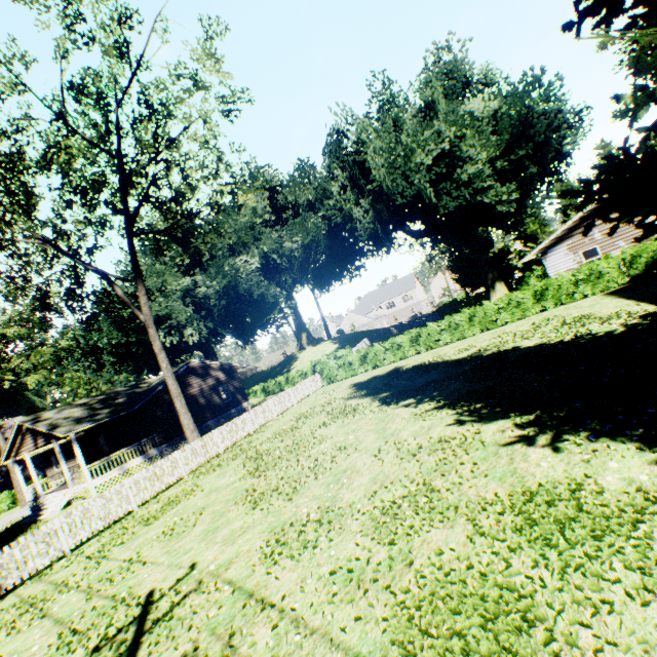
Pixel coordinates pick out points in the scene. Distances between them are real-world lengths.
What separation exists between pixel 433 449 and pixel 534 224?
47761 mm

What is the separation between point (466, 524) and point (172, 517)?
10.1 m

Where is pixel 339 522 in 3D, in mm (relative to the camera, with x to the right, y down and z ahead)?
(221, 3962, 6727)

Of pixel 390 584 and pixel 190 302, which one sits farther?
pixel 190 302

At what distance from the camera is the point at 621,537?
3914 mm

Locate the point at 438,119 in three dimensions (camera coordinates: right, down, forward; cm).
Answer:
(836, -1583, 2489)

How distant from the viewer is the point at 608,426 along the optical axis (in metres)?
6.06

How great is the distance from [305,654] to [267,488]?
6.29 metres

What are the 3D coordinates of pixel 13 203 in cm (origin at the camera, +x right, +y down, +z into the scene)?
(-1464, -580, 1528)

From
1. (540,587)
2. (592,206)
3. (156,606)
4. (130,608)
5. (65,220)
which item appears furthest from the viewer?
(592,206)

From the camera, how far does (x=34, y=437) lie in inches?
909

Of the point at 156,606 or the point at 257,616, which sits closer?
the point at 257,616

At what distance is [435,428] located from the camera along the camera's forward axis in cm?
948

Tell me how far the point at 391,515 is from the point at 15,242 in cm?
2522

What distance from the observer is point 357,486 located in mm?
7949

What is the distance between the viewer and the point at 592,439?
5.90 m

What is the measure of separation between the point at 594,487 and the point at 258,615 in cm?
544

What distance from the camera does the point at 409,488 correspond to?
22.7 ft

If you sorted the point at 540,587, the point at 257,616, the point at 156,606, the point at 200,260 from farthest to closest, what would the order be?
the point at 200,260, the point at 156,606, the point at 257,616, the point at 540,587

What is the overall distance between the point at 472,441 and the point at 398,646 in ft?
16.2

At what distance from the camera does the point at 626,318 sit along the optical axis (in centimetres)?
1205

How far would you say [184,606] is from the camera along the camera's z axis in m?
6.05

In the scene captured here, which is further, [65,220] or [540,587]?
[65,220]
